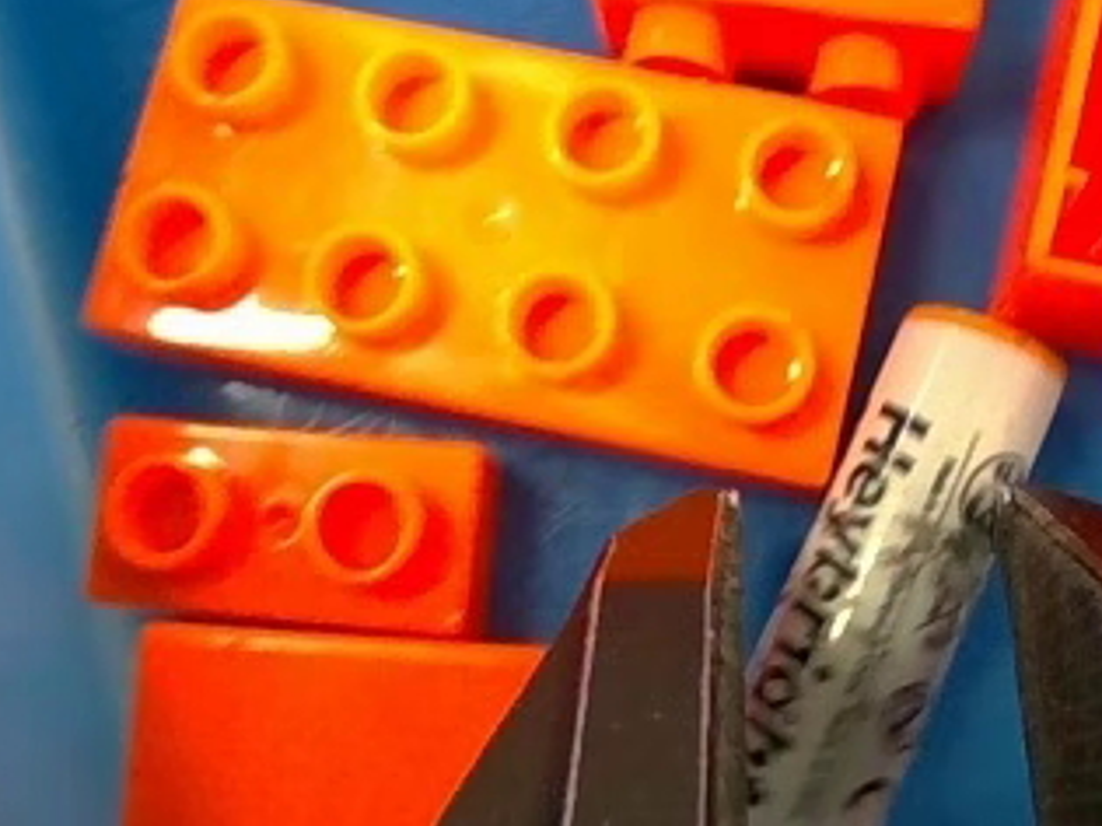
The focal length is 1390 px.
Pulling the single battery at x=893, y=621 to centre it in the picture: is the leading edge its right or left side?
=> left
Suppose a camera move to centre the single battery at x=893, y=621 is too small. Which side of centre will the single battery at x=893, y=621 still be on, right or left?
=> right
